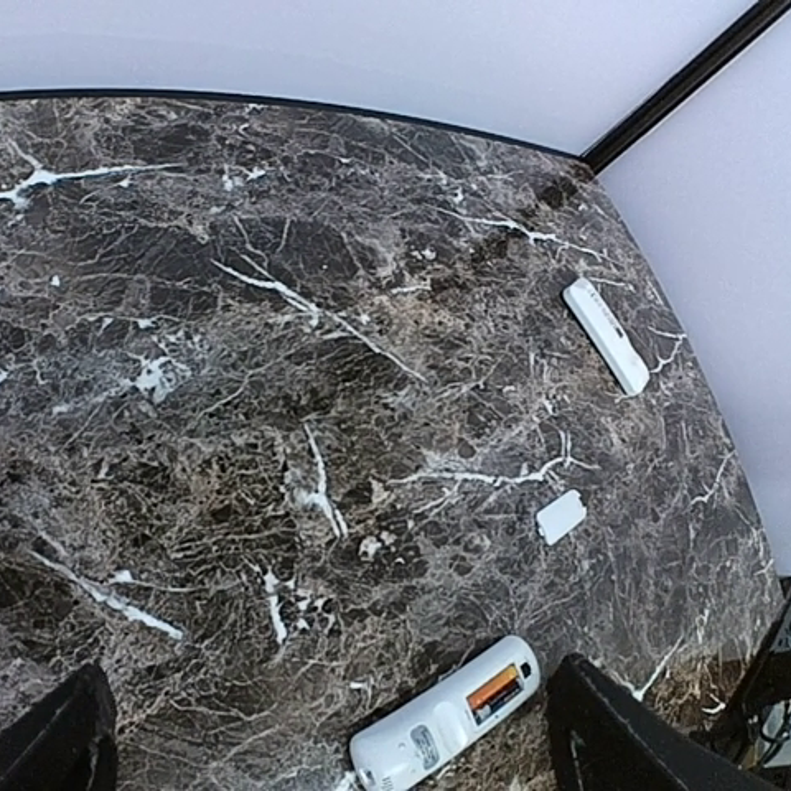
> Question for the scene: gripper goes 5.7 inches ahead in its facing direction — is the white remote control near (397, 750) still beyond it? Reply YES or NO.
NO
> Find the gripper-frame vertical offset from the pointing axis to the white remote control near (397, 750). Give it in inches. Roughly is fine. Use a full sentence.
The up/down move of the end effector in its own frame that lines it up with the white remote control near (397, 750) is 8 inches down.
